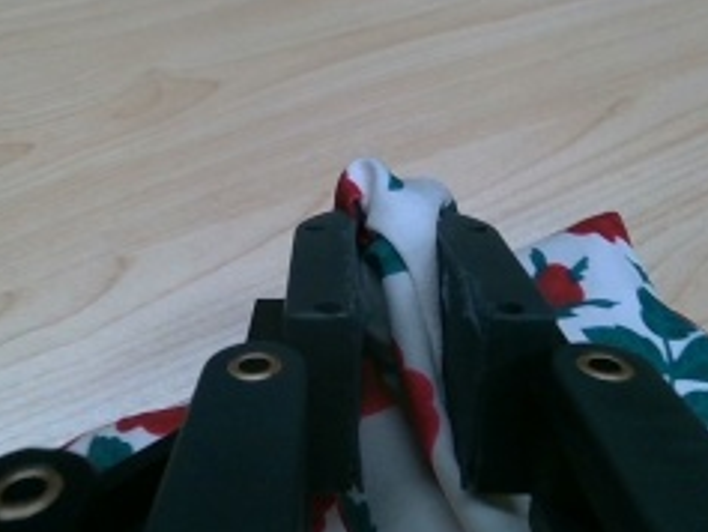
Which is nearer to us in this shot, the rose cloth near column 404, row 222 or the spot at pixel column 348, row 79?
Of the rose cloth near column 404, row 222 and the spot at pixel column 348, row 79, the shallower in depth is the rose cloth near column 404, row 222.

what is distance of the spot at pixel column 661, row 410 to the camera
By my estimate, the spot at pixel column 661, row 410 is 6.5 centimeters from the camera.

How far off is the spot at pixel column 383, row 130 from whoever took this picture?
By my estimate, the spot at pixel column 383, row 130 is 21.8 centimeters from the camera.

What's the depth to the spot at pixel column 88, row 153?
The spot at pixel column 88, row 153 appears at a camera distance of 20.9 centimeters.

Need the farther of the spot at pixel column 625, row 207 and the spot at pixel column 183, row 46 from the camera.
Given the spot at pixel column 625, row 207 and the spot at pixel column 183, row 46, the farther one from the lens is the spot at pixel column 183, row 46.

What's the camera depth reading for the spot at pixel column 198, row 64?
The spot at pixel column 198, row 64 is at a depth of 23.1 centimeters.

